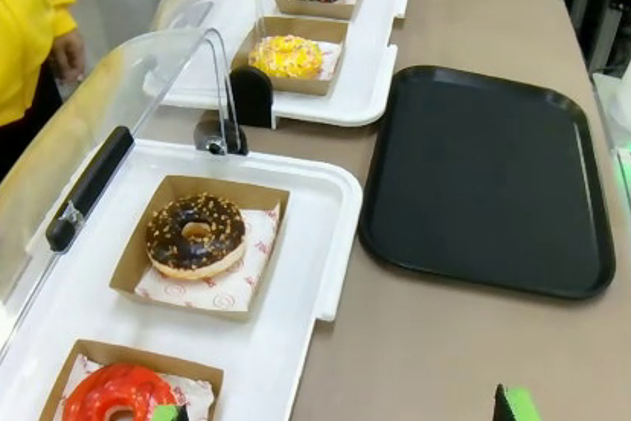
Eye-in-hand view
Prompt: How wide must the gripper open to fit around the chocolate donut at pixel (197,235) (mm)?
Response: 94 mm

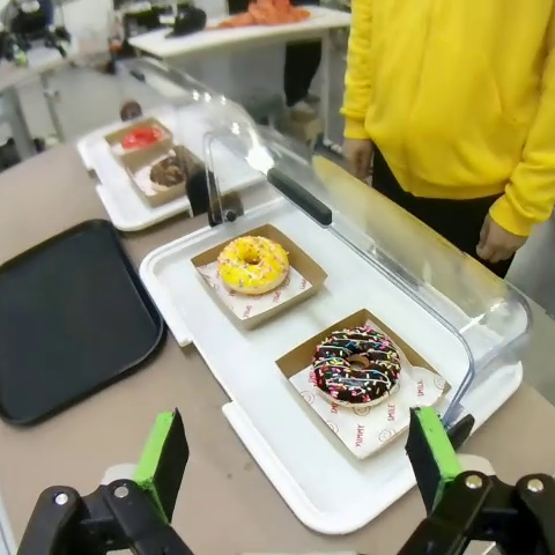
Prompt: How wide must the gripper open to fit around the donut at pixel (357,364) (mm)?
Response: 93 mm

